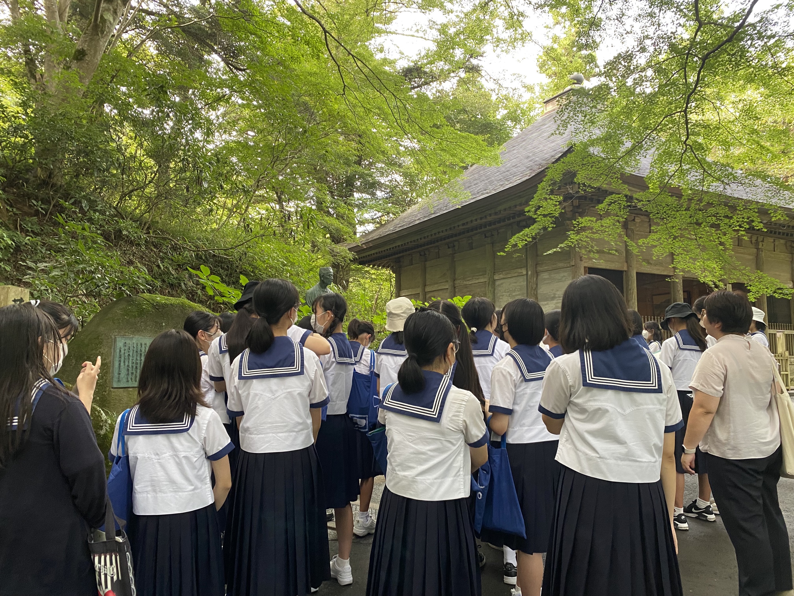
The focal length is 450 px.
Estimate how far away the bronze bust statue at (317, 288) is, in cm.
439.5
